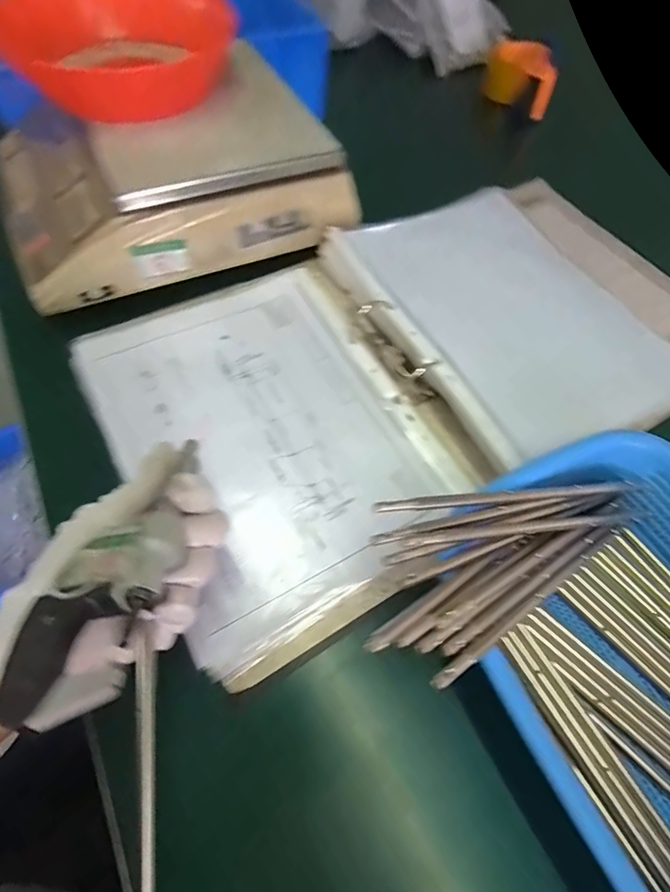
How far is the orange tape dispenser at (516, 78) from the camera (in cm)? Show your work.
Endpoints: (533, 40), (508, 105)
Physical size ≈ 10.5 cm
Size in the image = √((533 - 508)² + (105 - 40)²) = 70 px
Focal length ≈ 440 px
Distance = focal length × physical size / size in the image = 440 × 10.5 / 70 = 66.0 cm
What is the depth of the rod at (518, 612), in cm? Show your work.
Endpoints: (433, 683), (603, 528)
Physical size ≈ 14.2 cm
Size in the image = √((603 - 433)² + (683 - 528)²) = 230 px
Distance = focal length × physical size / size in the image = 440 × 14.2 / 230 = 27.2 cm
